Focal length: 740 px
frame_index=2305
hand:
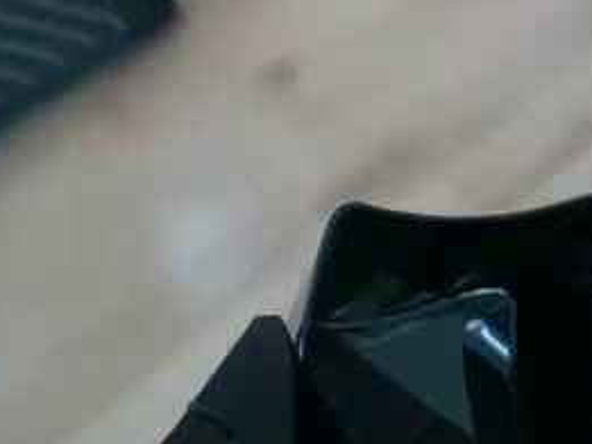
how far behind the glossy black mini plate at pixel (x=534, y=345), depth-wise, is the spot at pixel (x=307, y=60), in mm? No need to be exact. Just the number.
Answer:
217
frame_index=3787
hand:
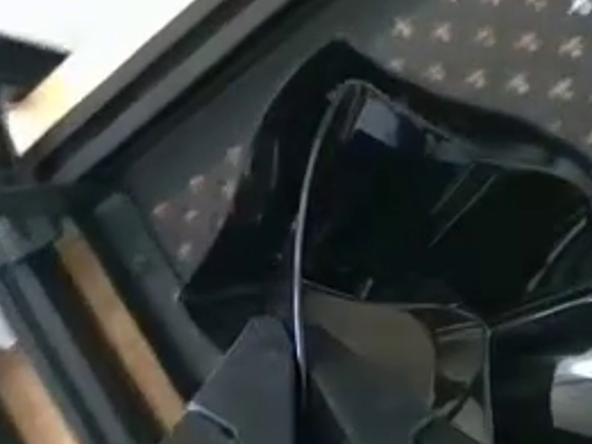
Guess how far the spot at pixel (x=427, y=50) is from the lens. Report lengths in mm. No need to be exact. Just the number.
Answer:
212
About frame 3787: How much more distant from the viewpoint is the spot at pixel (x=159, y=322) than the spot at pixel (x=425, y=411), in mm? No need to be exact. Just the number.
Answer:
162
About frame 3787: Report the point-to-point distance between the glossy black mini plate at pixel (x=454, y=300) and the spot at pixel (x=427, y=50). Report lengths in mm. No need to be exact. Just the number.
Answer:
97
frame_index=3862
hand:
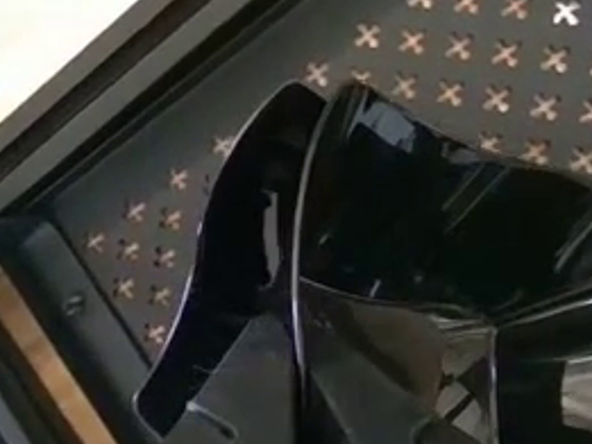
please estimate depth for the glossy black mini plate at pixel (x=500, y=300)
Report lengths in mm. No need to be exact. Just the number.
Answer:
145
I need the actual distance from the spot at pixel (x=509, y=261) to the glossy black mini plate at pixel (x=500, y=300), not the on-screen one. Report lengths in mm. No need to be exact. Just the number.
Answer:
8
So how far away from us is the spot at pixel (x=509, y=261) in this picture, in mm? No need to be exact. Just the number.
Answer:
144
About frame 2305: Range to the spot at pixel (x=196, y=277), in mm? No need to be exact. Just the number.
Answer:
332
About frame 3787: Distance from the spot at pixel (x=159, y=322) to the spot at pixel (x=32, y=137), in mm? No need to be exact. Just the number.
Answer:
74
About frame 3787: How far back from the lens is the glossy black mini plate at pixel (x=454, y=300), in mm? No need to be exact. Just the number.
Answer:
137
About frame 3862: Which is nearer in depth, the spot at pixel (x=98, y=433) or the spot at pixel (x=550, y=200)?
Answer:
spot at pixel (x=550, y=200)
